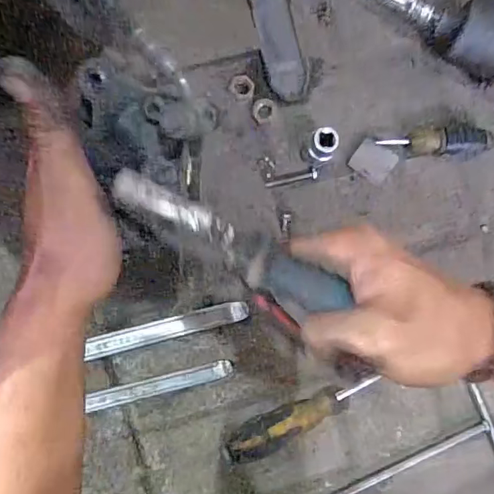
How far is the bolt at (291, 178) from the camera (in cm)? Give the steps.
Endpoints: (265, 182), (319, 172)
Real span ~ 5.8 cm
Span in the image = sqrt((319 - 265)**2 + (182 - 172)**2) = 55 px
Focal length ~ 490 px
Depth = focal length * real span / span in the image = 490 * 5.8 / 55 = 51.7 cm
